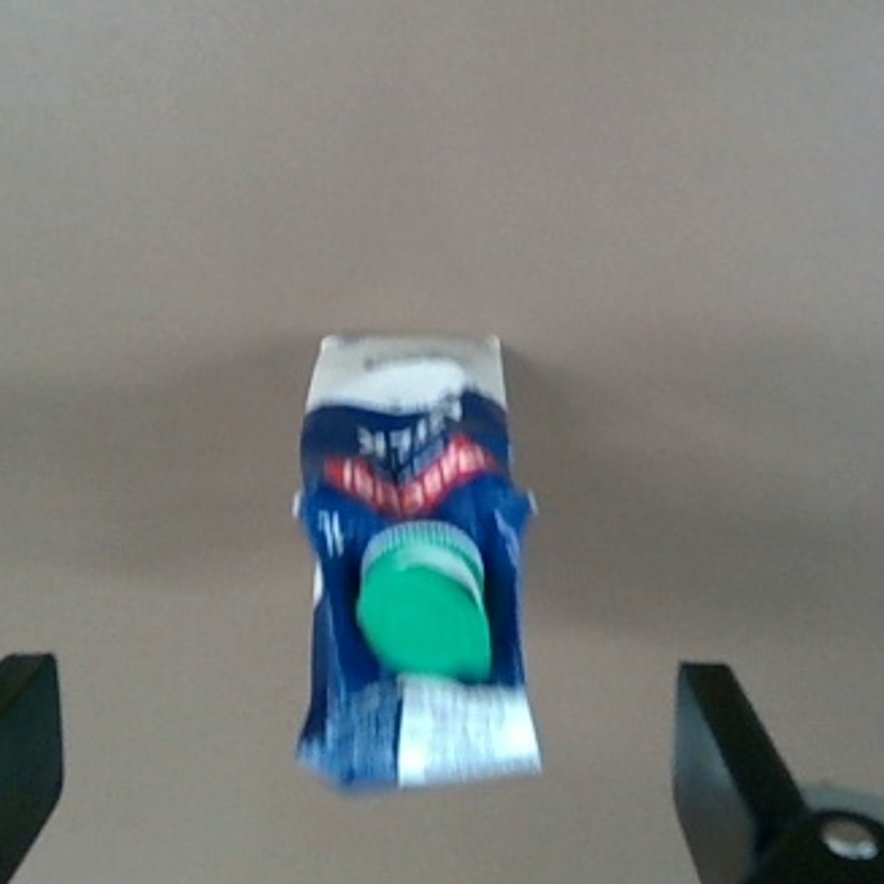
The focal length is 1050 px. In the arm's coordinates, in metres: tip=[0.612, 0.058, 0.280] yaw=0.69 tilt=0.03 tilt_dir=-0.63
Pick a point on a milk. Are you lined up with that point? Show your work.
Milk: at (417, 547)
Where the gripper would land: (402, 429)
Offset right in the picture ≈ 0.005 m
Offset up in the picture ≈ -0.012 m
Picture right, in the arm's axes = (cos(yaw), sin(yaw)) = (cos(0.69), sin(0.69)) = (0.771, 0.637)
Picture up, in the arm's axes = (-sin(yaw), cos(yaw)) = (-0.637, 0.771)
Move = offset right * picture right + offset up * picture up = 0.005 * (0.771, 0.637) + (-0.012) * (-0.637, 0.771) = (0.011, -0.006) m
Target = tip + move = (0.612, 0.058) + (0.011, -0.006) = (0.623, 0.052) m
Length of the move = sqrt(0.011^2 + (-0.006)^2) = 0.013 m
Lined up (within 0.02 m)? 0.013 < 0.02, so yes
